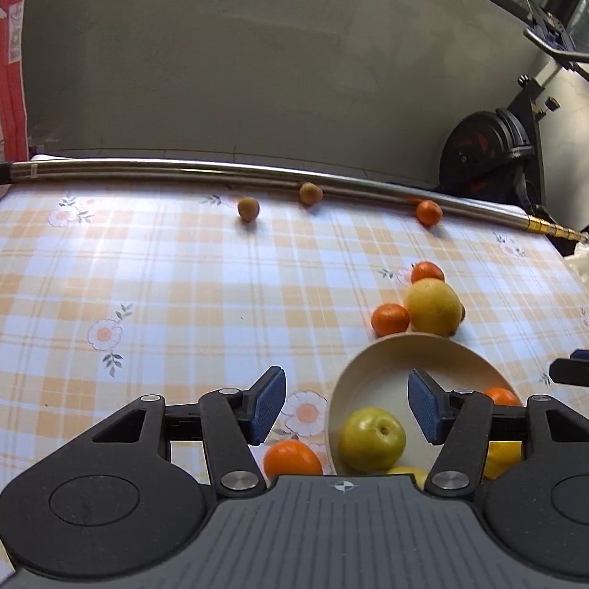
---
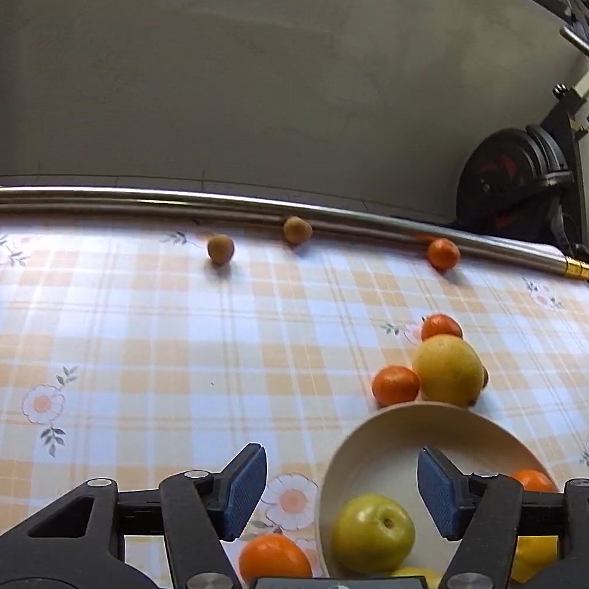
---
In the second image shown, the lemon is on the right.
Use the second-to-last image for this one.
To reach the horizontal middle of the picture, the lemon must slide left.
